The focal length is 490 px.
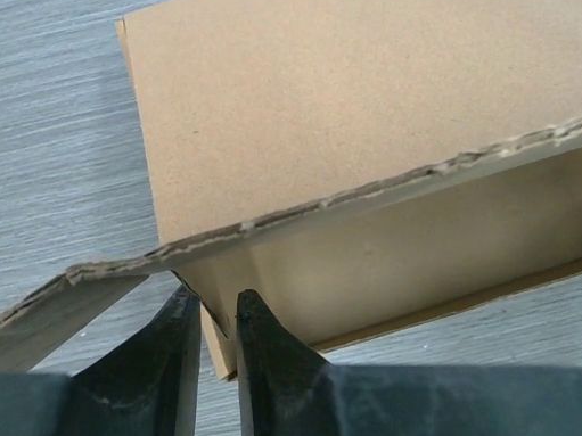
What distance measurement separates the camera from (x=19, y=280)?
0.866ft

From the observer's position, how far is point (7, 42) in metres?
0.304

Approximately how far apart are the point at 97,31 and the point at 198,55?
5.93 inches

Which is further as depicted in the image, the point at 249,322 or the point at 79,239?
the point at 79,239

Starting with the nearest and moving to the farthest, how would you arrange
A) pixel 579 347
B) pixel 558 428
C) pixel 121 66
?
pixel 558 428 → pixel 579 347 → pixel 121 66

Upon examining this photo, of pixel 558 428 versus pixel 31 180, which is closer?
pixel 558 428

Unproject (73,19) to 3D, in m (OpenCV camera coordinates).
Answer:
(-0.142, -0.130, 0.310)

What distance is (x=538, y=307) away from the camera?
0.894 feet

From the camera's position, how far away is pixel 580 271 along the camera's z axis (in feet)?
0.833

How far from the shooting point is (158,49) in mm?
205

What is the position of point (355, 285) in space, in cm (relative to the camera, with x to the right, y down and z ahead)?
(3.0, 3.3, 24.4)

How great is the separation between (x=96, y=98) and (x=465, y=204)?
0.722 feet

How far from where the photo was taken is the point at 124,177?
28.3cm

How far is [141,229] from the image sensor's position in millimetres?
275

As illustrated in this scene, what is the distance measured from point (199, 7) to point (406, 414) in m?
0.217

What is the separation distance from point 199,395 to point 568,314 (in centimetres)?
19.7

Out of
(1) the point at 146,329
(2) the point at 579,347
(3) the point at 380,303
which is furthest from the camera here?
(2) the point at 579,347

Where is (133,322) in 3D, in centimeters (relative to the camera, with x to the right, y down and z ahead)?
(-8.7, 5.8, 26.1)

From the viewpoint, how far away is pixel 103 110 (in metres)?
0.294

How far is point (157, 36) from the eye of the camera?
0.210m

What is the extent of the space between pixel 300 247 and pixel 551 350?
14.2cm

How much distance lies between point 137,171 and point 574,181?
232 mm

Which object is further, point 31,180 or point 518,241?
point 31,180
